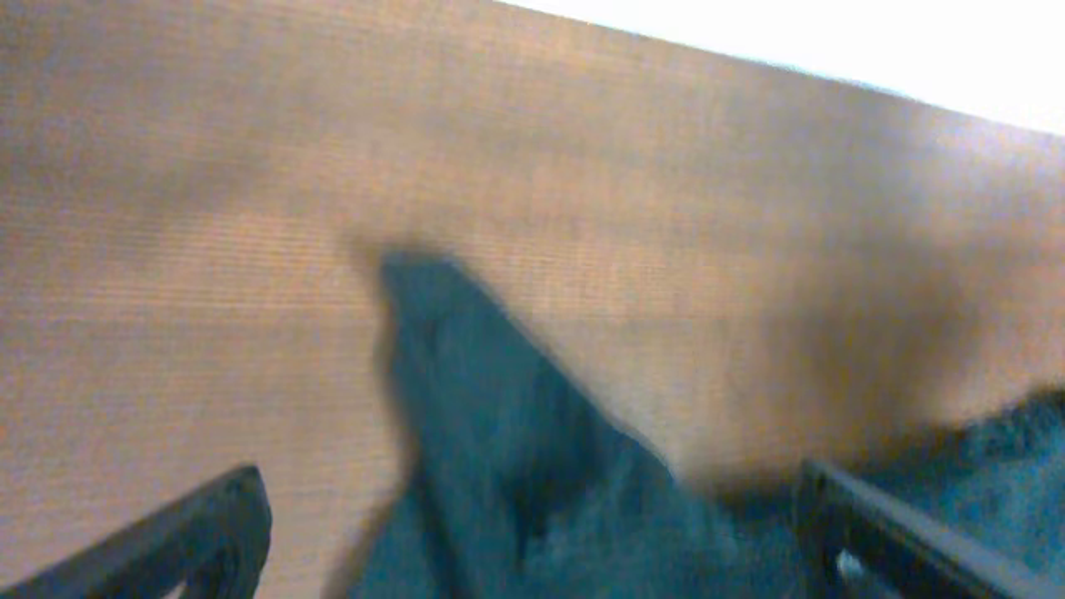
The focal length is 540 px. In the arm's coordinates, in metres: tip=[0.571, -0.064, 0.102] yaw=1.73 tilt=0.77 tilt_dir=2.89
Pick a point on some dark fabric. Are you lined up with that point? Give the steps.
Dark fabric: at (544, 513)
Going straight down, the gripper lands at: (420, 460)
Offset right in the picture ≈ 0.047 m
Offset up in the picture ≈ -0.020 m
Picture right, in the arm's axes = (cos(yaw), sin(yaw)) = (cos(1.73), sin(1.73)) = (-0.159, 0.987)
Picture up, in the arm's axes = (-sin(yaw), cos(yaw)) = (-0.987, -0.159)
Move = offset right × picture right + offset up × picture up = 0.047 × (-0.159, 0.987) + (-0.020) × (-0.987, -0.159) = (0.012, 0.050) m
Target = tip + move = (0.571, -0.064) + (0.012, 0.050) = (0.583, -0.014) m
Length of the move = √(0.012² + 0.050²) = 0.051 m
Lined up (within 0.02 m)? 0.051 ≥ 0.02, so no
